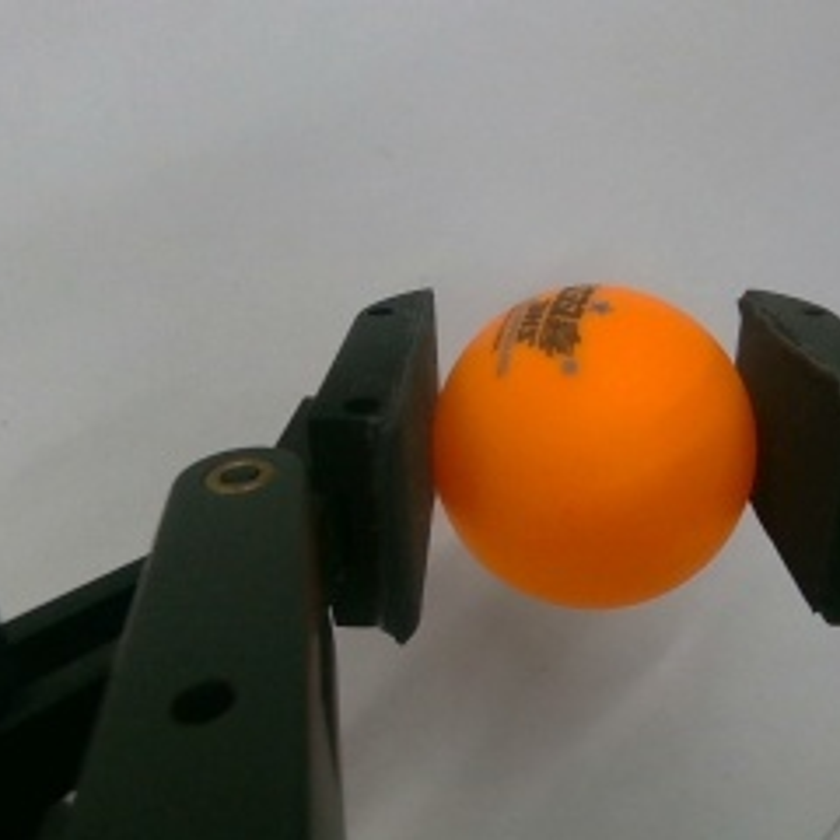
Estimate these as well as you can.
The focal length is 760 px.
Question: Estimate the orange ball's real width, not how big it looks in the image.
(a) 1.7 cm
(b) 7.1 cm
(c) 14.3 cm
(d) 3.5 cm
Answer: (d) 3.5 cm

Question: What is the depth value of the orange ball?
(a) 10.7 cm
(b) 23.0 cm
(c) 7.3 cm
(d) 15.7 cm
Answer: (c) 7.3 cm

